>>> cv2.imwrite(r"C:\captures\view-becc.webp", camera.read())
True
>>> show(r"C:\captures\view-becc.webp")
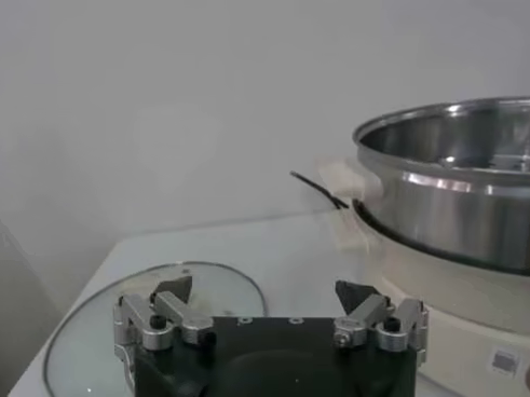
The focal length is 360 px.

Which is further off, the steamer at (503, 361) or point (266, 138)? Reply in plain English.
Between the steamer at (503, 361) and point (266, 138), the one lying at greater depth is point (266, 138).

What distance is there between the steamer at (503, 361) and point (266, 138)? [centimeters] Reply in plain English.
The distance separating the steamer at (503, 361) and point (266, 138) is roughly 48.0 cm.

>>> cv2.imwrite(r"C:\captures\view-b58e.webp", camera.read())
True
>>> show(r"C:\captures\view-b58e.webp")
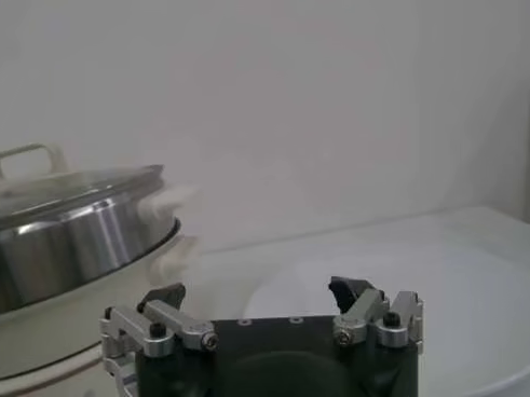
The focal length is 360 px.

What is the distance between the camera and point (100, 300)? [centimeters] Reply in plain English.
Point (100, 300) has a depth from the camera of 30.4 cm.

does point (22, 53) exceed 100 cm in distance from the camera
no

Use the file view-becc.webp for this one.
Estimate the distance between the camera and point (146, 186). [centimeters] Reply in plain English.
The camera is separated from point (146, 186) by 67.7 cm.

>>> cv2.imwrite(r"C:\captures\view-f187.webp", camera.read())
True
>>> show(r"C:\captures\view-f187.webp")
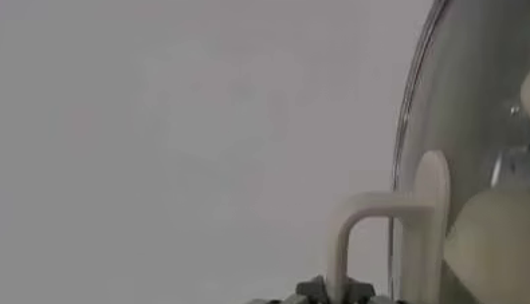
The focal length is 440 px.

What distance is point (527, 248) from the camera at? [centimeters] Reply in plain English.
Seen from the camera, point (527, 248) lies at a depth of 24.5 cm.

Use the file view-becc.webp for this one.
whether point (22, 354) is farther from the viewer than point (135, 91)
yes

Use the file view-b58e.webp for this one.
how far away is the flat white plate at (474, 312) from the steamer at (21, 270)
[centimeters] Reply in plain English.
The estimated distance from the flat white plate at (474, 312) to the steamer at (21, 270) is 43.9 cm.

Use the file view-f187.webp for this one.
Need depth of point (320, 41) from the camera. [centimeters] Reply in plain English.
Seen from the camera, point (320, 41) lies at a depth of 46.3 cm.

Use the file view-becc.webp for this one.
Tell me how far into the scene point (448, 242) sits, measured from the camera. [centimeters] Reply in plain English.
The estimated depth of point (448, 242) from the camera is 26.9 cm.

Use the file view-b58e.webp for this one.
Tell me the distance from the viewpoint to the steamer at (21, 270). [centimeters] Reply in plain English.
The photo places the steamer at (21, 270) at a depth of 27.1 cm.

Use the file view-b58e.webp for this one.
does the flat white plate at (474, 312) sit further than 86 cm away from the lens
no

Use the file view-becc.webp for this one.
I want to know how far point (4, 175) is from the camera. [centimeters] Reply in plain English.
The photo places point (4, 175) at a depth of 64.4 cm.

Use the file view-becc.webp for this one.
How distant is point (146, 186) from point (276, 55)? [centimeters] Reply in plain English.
The segment joining point (276, 55) and point (146, 186) has a length of 34.1 cm.

